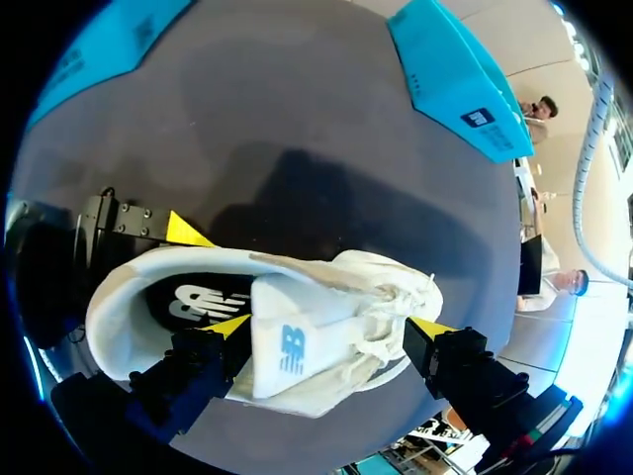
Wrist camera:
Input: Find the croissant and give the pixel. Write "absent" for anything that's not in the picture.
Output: absent
Input: In this image, which is closer: pixel (405,85) or pixel (163,220)?
Output: pixel (163,220)
Input: Do you have the white tongue in sight?
Output: yes
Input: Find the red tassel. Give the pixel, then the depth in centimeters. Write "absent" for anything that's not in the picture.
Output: absent
